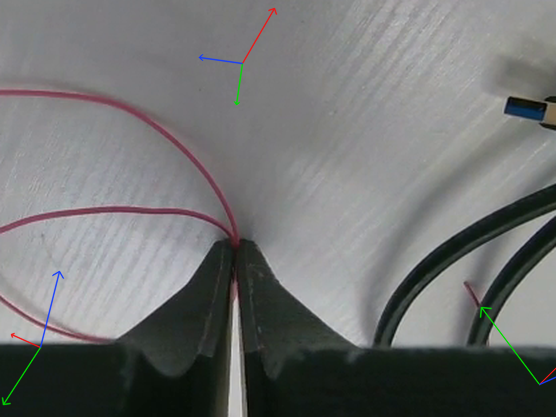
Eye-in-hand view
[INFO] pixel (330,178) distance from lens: 5.4 inches
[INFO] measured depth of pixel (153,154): 5.1 inches
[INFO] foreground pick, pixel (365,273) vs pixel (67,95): pixel (67,95)
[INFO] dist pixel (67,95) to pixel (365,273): 3.8 inches
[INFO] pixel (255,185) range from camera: 5.4 inches
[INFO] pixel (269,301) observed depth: 3.9 inches
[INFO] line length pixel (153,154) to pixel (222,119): 0.8 inches
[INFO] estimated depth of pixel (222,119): 4.9 inches
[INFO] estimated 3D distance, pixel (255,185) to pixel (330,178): 0.8 inches
